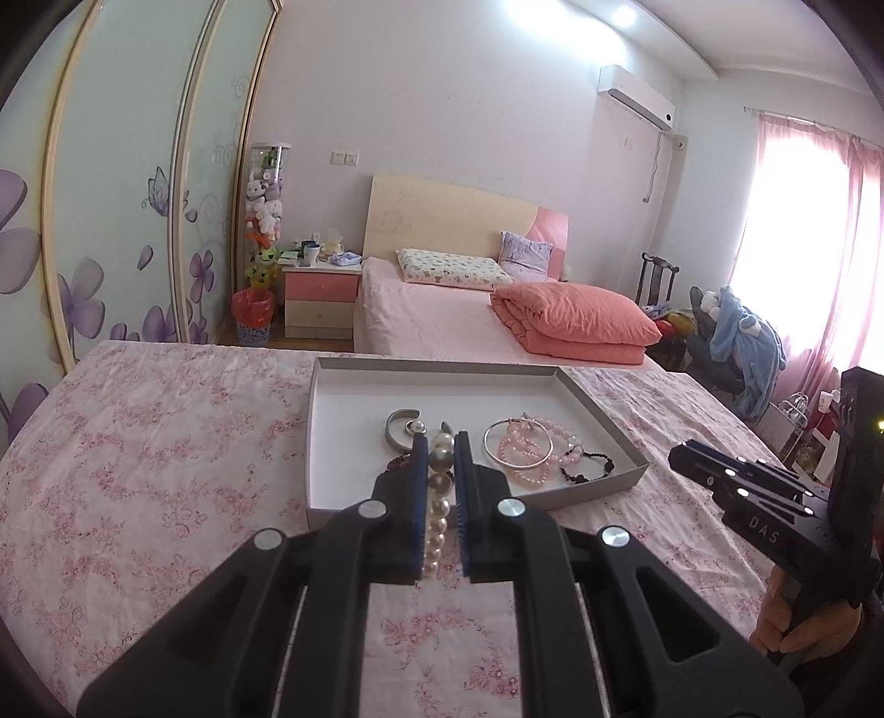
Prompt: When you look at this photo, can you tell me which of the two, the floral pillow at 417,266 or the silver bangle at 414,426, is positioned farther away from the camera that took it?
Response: floral pillow

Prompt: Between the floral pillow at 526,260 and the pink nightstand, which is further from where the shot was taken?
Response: floral pillow

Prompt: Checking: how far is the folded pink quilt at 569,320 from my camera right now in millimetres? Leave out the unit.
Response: 1264

